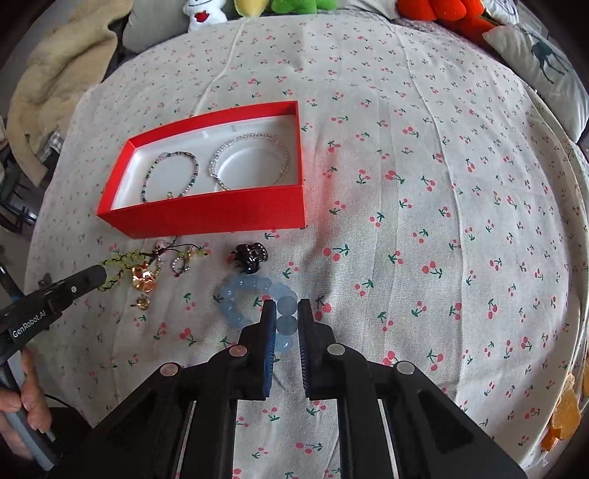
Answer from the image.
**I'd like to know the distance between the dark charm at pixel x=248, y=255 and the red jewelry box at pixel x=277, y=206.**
0.042 meters

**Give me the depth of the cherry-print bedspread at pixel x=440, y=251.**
0.155 meters

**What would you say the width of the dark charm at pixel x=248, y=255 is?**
0.026 meters

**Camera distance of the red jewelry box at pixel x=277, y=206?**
0.151 meters

